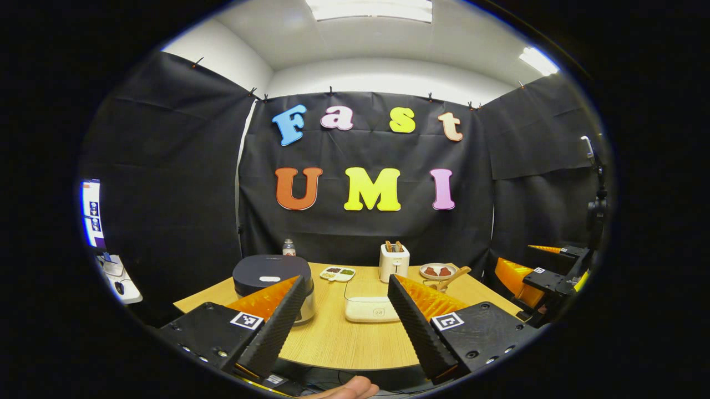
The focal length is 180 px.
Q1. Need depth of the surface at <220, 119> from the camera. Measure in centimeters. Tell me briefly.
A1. About 81.1 centimeters.

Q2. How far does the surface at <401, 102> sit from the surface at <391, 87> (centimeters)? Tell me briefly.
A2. Roughly 21.2 centimeters in a straight line.

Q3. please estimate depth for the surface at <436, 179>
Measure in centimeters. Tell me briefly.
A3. 102.4 centimeters from the camera.

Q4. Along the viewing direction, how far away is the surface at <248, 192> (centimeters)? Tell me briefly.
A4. 105.0 centimeters, roughly.

